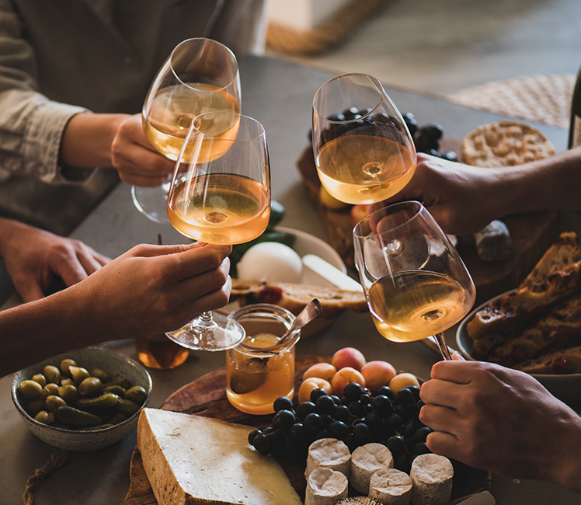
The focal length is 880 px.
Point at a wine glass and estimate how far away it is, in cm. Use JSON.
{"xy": [220, 203], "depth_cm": 74.5}
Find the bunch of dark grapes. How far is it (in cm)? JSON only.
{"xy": [349, 423], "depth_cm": 86.0}
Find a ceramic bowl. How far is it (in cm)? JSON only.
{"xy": [88, 363], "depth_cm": 91.1}
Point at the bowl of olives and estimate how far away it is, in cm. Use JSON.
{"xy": [81, 398], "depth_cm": 86.8}
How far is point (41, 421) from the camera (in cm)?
84.1
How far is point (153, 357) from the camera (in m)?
0.962
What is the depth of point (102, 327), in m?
0.781
